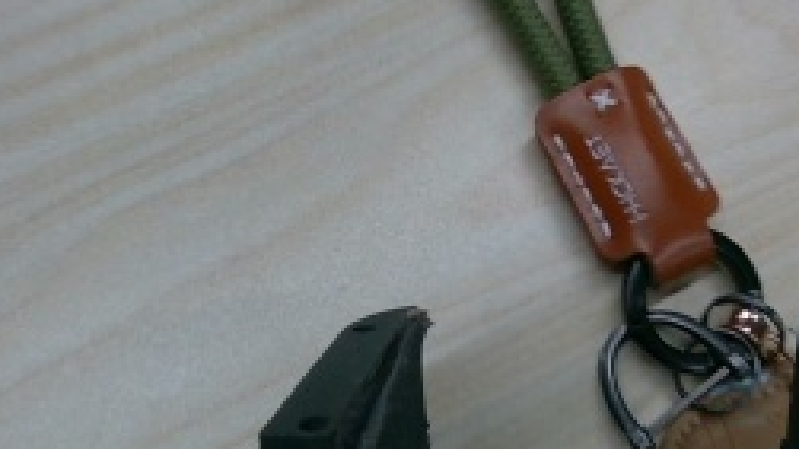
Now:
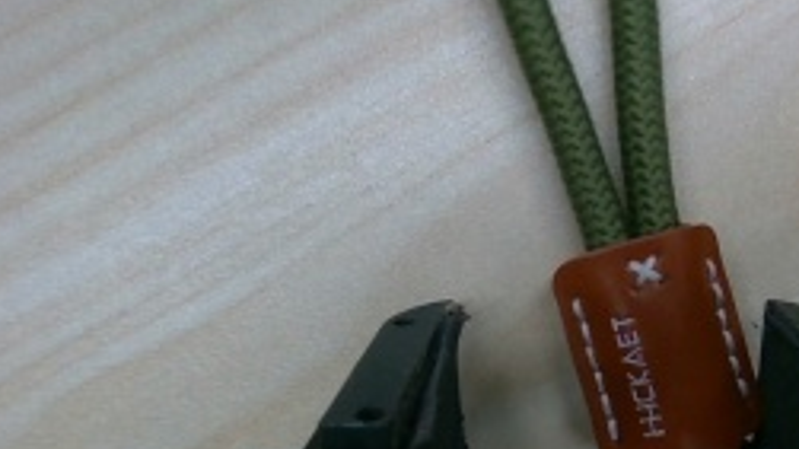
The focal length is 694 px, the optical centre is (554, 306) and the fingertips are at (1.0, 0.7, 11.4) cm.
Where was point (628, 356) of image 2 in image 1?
[605, 164]
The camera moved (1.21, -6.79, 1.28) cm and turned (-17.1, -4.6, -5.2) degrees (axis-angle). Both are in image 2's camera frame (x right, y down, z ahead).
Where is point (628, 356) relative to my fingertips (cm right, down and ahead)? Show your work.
In image 1: (605, 164)
Lens distortion: small
Without the rotation = (605, 164) rotated by (17.1, 4.6, 5.2) degrees = (696, -67)
Disparity in y = -67 − 356 = -423 px
Pixels from centre = -67 − 306 = -373 px
Depth = (focal length × move down − pixels from centre × move ahead) / disparity = (694 × (-6.79) − (-373) × 1.28) / (-423) = (-4712.26 − (-477.44)) / (-423) = -4234.82 / (-423) = 10.0 cm
Right of the camera = (x − centre x) × depth / focal length = (628 − 554) × 10.0 / 694 = 1.1 cm
Down from the camera = (y − centre y) × depth / focal length = (356 − 306) × 10.0 / 694 = 0.7 cm
Offset = (right, down, depth) − fingertips = (1.1, 0.7, 10.0) − (1.0, 0.7, 11.4) = (0.1, 0.0, -1.4) cm
Between the fingers? yes
